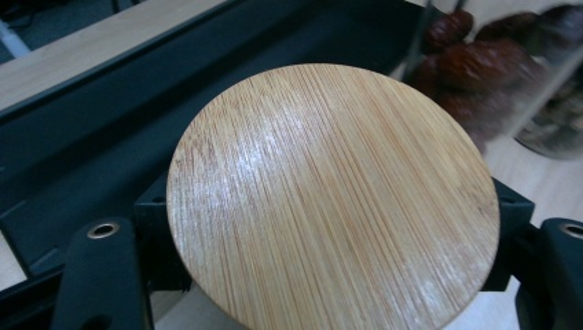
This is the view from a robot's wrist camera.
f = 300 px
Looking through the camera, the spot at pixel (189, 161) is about 7.5 cm away.
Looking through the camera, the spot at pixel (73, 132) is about 21.2 cm away.
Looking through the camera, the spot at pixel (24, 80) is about 27.0 cm away.
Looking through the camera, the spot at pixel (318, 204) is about 6.8 cm away.
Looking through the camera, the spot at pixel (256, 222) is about 6.6 cm away.
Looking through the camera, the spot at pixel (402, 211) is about 6.7 cm away.
